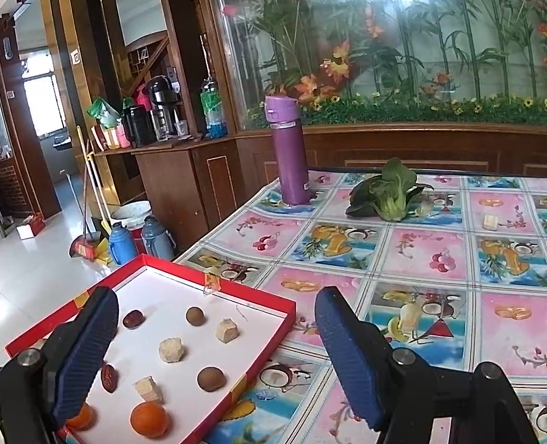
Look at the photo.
the bok choy at (383, 197) camera depth (mm) ... 541
the flowered tablecloth at (460, 322) camera depth (mm) ... 322
the purple flask at (289, 149) camera depth (mm) ... 639
the spot at pixel (417, 87) camera depth (mm) ... 1260
the spot at pixel (171, 346) camera depth (mm) ... 319
